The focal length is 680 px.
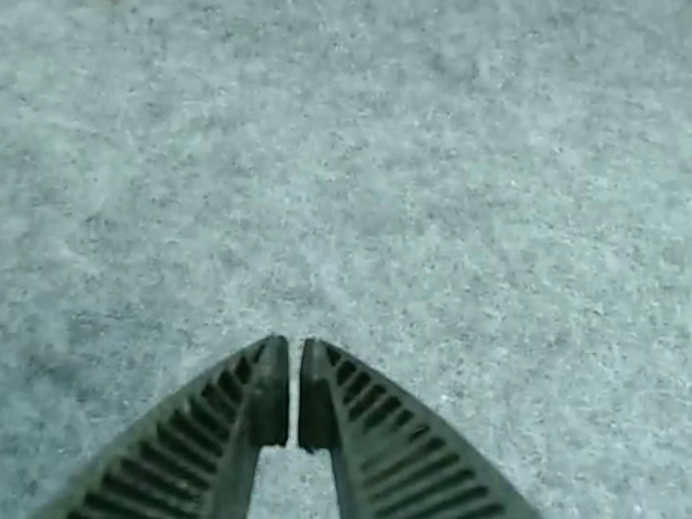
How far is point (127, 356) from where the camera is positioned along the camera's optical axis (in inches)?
6.79

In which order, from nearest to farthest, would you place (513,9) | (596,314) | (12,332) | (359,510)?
(359,510) → (12,332) → (596,314) → (513,9)

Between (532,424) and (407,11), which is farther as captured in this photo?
(407,11)

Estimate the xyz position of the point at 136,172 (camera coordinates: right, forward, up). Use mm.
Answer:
(-61, 196, 25)

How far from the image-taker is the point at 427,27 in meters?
0.25

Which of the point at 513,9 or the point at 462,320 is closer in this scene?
the point at 462,320

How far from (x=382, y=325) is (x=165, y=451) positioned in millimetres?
106

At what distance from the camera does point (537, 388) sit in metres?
0.20

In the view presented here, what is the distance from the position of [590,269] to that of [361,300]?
0.08 m

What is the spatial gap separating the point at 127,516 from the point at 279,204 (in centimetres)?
12.7

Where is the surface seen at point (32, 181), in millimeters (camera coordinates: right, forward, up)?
(-87, 187, 22)

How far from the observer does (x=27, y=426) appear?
0.16 metres

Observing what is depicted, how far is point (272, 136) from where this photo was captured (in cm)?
21.3

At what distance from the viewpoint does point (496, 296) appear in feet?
0.68

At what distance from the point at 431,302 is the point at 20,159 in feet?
0.41

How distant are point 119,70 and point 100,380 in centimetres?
10.0

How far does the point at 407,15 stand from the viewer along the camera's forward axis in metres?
0.25

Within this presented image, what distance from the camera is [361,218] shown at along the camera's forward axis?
208mm

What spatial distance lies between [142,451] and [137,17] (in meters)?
0.17

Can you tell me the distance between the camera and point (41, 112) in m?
0.20

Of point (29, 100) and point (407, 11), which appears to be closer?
point (29, 100)

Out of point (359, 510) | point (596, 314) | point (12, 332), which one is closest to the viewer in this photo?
point (359, 510)

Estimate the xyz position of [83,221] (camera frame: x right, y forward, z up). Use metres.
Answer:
(-0.072, 0.185, 0.011)
